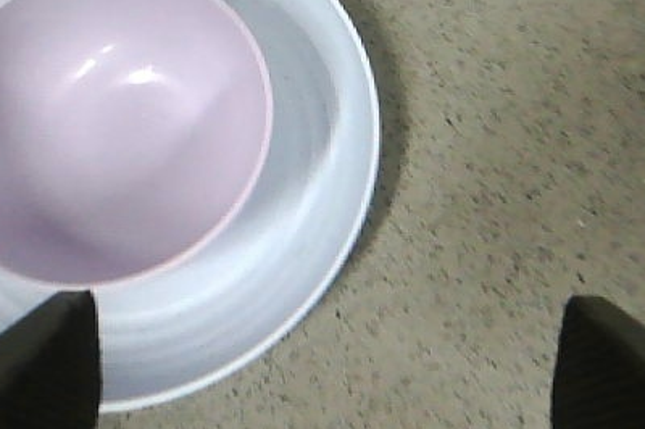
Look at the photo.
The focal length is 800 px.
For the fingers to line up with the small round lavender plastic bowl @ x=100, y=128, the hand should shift 10 cm left.
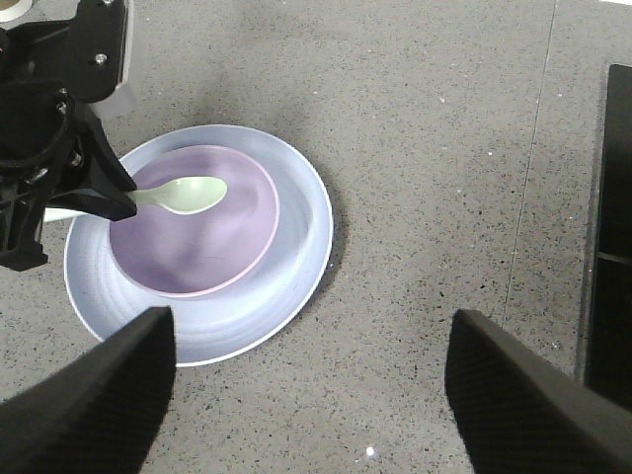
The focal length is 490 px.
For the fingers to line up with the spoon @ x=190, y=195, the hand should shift 10 cm left.
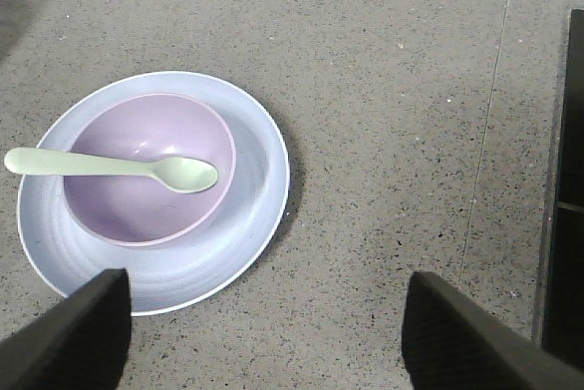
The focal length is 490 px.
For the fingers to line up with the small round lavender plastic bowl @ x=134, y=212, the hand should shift 11 cm left.
